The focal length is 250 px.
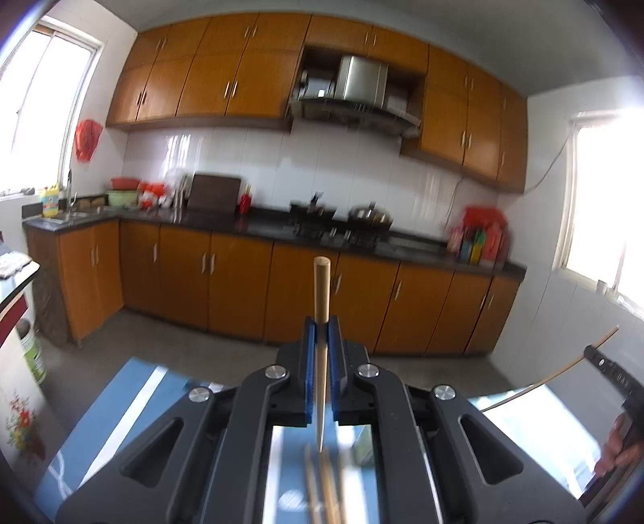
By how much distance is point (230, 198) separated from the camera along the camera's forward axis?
1.776 metres

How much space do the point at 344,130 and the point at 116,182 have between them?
1.909m

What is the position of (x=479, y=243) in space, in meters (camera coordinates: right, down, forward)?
(1.358, -0.170, 1.807)

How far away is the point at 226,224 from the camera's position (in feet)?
4.799

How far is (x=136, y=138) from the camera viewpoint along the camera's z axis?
5.355 feet

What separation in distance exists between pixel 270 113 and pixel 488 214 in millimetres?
1909

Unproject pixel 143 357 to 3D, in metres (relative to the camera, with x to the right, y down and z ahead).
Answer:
(-1.060, 0.560, 1.110)

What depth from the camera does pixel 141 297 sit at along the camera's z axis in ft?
4.705

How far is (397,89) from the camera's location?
5.395 ft

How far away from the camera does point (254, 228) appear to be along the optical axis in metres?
1.477

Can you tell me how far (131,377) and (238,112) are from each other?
1.566 metres

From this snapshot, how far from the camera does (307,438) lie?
0.362m

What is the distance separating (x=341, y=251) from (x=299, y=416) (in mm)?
1356

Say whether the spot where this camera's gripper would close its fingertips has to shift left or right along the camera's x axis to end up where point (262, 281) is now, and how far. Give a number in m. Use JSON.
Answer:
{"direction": "left", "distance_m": 0.350}

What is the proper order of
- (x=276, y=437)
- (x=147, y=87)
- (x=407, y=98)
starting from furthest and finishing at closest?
(x=407, y=98)
(x=147, y=87)
(x=276, y=437)

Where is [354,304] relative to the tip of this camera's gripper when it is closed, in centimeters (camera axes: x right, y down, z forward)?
(20.7, 22.0, 137.3)

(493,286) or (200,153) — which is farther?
(200,153)

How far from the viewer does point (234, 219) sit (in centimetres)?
161.0

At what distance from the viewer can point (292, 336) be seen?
61.13 inches

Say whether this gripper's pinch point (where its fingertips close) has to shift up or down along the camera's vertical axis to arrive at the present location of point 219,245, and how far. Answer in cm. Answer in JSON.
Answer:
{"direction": "up", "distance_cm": 13.9}

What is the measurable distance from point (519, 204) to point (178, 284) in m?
2.766

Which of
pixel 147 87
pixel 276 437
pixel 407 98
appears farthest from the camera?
pixel 407 98

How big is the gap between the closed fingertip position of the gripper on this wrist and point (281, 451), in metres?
0.348

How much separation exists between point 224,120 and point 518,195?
2.497m

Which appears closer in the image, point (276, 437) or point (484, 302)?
point (276, 437)

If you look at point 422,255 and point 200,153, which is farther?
point 200,153

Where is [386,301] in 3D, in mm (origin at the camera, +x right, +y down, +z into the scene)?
(411, 240, 1509)
